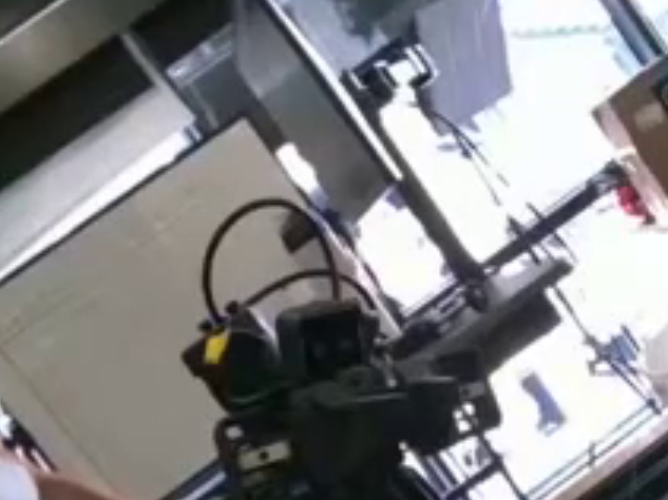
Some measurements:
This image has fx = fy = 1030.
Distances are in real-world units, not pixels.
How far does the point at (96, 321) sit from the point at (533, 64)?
They're about 1.75 meters apart.
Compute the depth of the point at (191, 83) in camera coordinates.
Roughly 3.76 meters from the viewpoint.
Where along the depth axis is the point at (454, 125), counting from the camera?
It's about 3.63 meters away.
